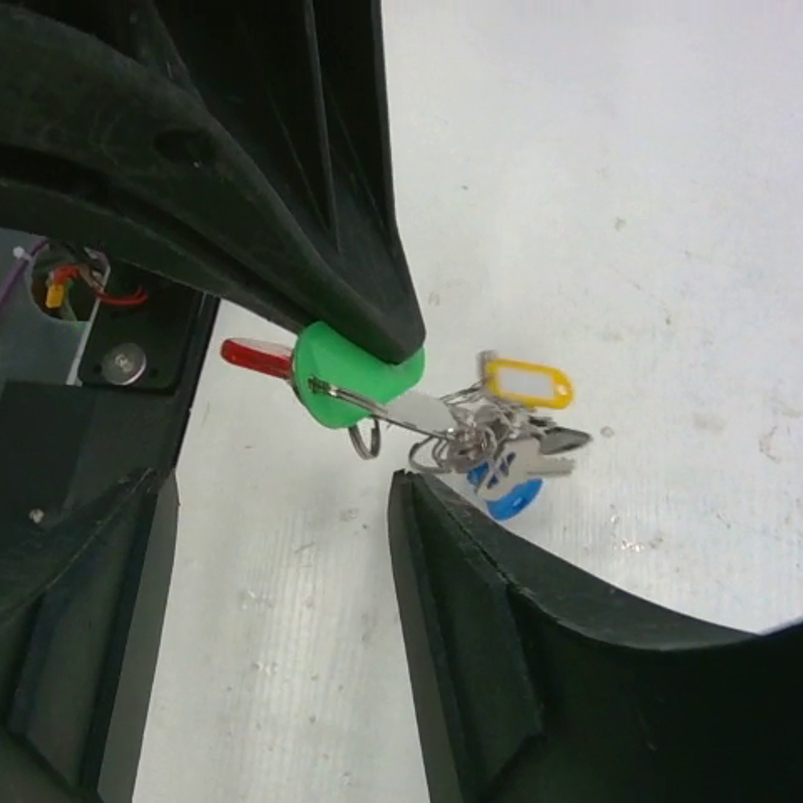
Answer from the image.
[INFO] can see the green tag: Yes.
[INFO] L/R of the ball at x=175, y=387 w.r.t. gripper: No ball in this image.
